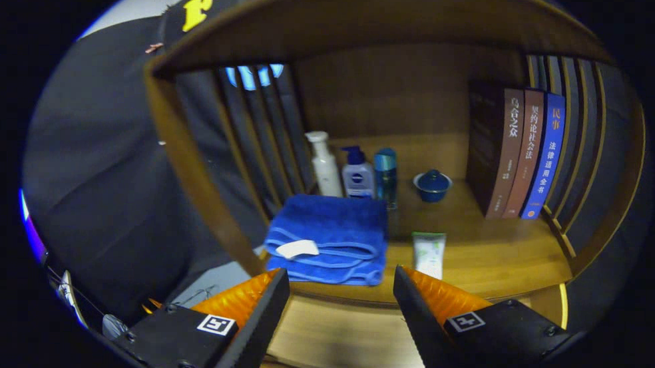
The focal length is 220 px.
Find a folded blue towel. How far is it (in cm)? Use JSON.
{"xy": [330, 237], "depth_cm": 30.6}
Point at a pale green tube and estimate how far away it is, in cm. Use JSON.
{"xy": [429, 254], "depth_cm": 30.3}
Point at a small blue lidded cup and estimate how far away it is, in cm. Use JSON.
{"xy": [432, 185], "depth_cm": 39.7}
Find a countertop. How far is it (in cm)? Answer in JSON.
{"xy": [496, 251], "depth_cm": 27.5}
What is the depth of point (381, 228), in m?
0.312
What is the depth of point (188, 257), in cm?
102.2
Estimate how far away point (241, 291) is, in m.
0.102
